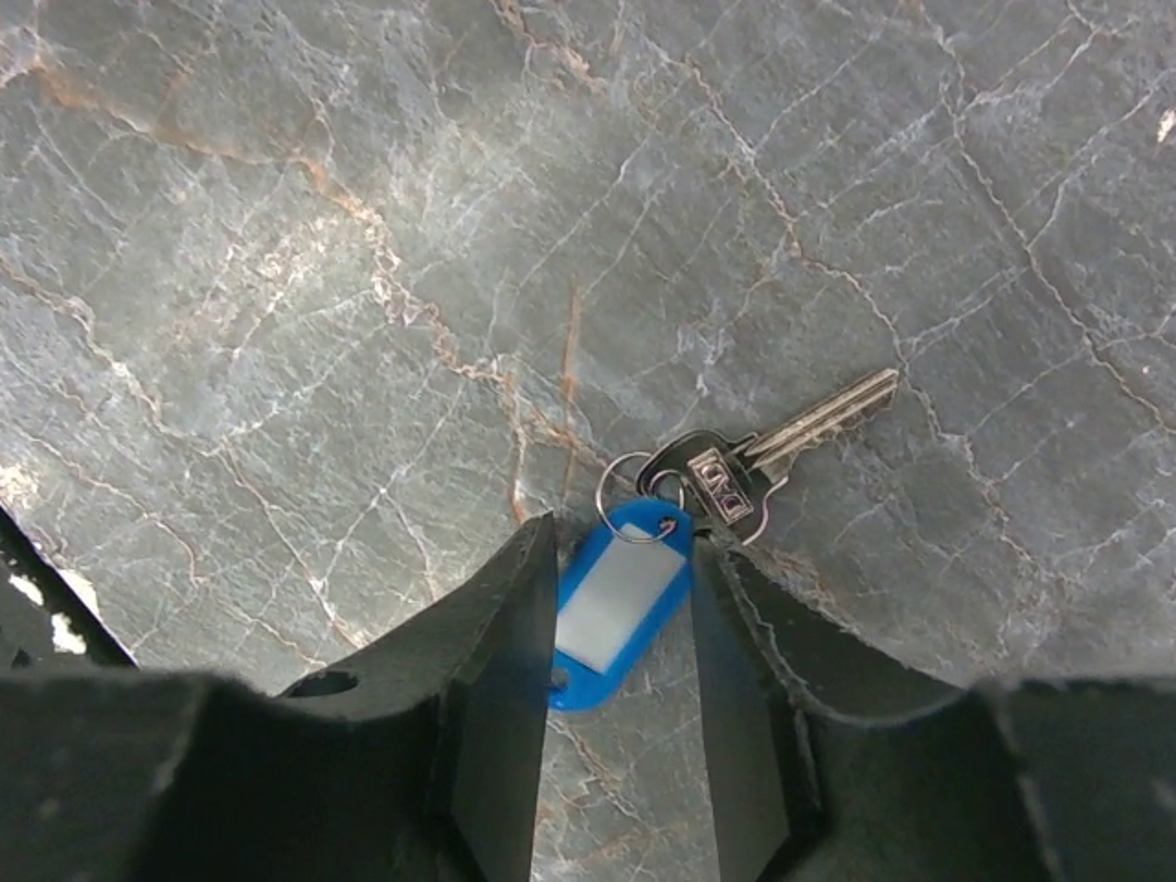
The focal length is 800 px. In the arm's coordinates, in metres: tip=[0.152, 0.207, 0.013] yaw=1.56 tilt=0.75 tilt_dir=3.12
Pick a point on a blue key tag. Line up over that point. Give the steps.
Blue key tag: pixel (625, 579)
Going straight down, the gripper lands at: (621, 526)
Error right in the picture ≈ 0.001 m
Error up in the picture ≈ -0.011 m
Picture right, in the arm's axes = (cos(yaw), sin(yaw)) = (cos(1.56), sin(1.56)) = (0.011, 1.000)
Picture up, in the arm's axes = (-sin(yaw), cos(yaw)) = (-1.000, 0.011)
Move = error right · picture right + error up · picture up = 0.001 · (0.011, 1.000) + (-0.011) · (-1.000, 0.011) = (0.011, 0.001) m
Goal = tip + move = (0.152, 0.207) + (0.011, 0.001) = (0.163, 0.208) m
Distance to move = √(0.011² + 0.001²) = 0.011 m
Already lined up (within 0.02 m)? 0.011 < 0.02, so yes
